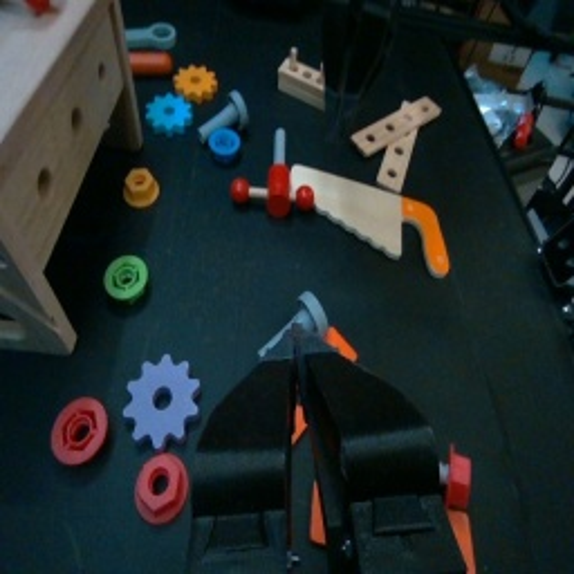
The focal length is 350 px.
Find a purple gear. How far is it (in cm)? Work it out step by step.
Location: (162, 404)
Edge pixels: (131, 402), (193, 402)
Span in the image = 193 − 131 = 62 px
Real span ≈ 5.0 cm
Depth = focal length × real span ÷ span in the image = 350 × 5.0 ÷ 62 = 28.2 cm
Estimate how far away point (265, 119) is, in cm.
46.8
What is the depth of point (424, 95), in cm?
54.4
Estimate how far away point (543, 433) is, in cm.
30.9
